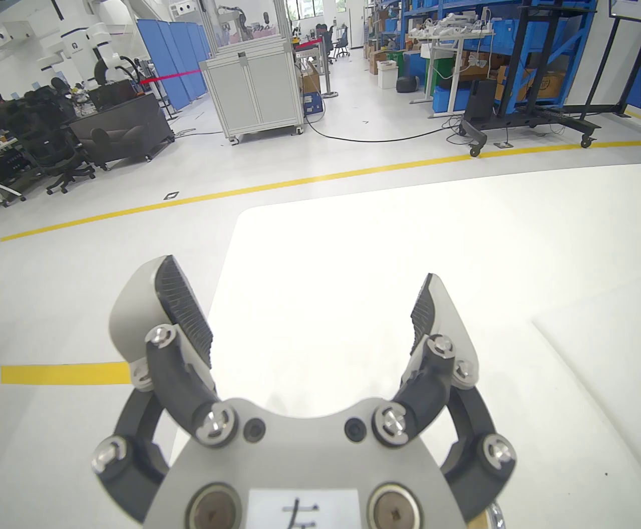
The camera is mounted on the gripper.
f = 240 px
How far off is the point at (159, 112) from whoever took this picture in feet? Around 10.0 ft
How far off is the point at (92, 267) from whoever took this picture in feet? Around 5.3 ft
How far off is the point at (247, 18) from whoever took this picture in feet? Around 7.0 ft
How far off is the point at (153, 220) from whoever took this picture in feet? Around 6.3 ft
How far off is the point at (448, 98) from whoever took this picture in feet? Around 8.1 ft
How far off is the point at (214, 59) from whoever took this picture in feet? Around 7.2 ft
